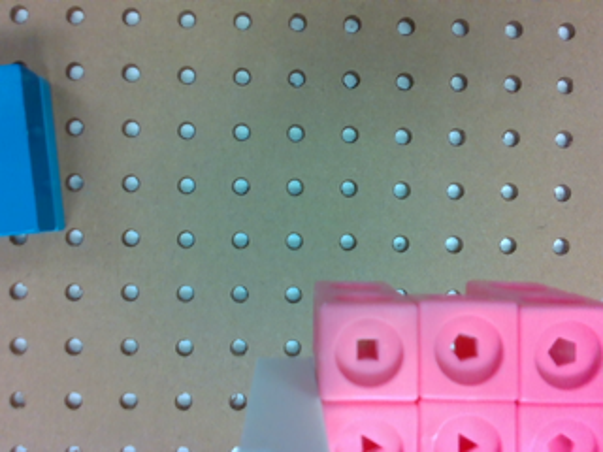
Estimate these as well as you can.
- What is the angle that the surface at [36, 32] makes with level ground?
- 0°.
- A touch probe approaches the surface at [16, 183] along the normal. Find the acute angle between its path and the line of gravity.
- 3°.
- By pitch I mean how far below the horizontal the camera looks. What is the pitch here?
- 87°.
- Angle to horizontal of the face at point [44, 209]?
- 89°.
